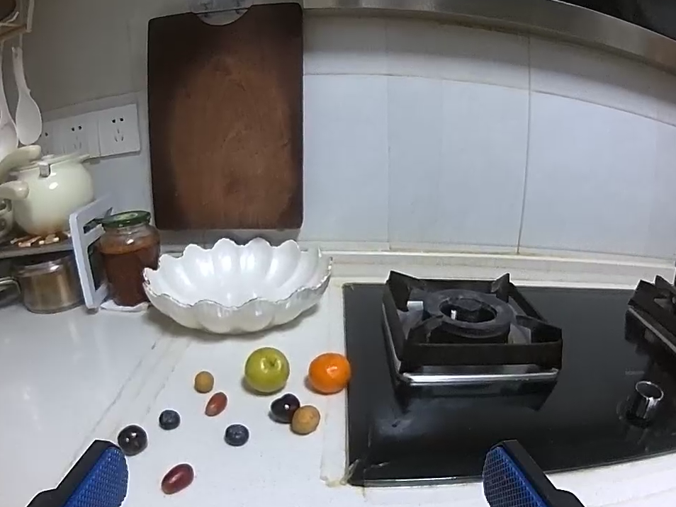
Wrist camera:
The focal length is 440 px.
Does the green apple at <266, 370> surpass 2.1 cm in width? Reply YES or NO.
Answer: YES.
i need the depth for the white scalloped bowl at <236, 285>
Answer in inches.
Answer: 28.6 in.
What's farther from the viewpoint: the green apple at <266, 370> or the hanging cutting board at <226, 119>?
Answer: The hanging cutting board.
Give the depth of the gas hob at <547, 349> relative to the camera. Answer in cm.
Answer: 44.6 cm.
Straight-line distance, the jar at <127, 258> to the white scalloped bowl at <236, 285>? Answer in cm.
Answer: 18.7 cm.
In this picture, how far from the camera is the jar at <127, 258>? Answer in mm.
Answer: 642 mm.
